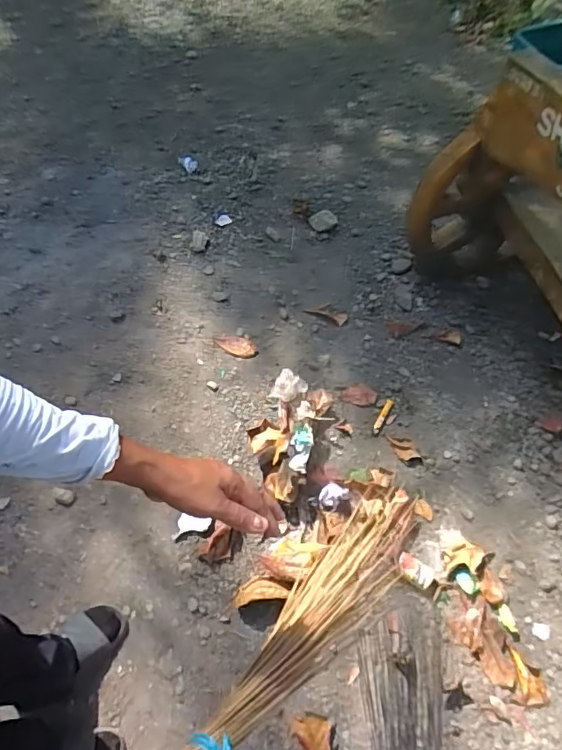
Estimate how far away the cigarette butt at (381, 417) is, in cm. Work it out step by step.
Endpoints: (391, 398), (374, 434)
Real size ≈ 11.9 cm
Apparent size = √((391 - 374)² + (434 - 398)²) = 40 px
Focal length ≈ 490 px
Distance = focal length × real size / apparent size = 490 × 11.9 / 40 = 145.8 cm
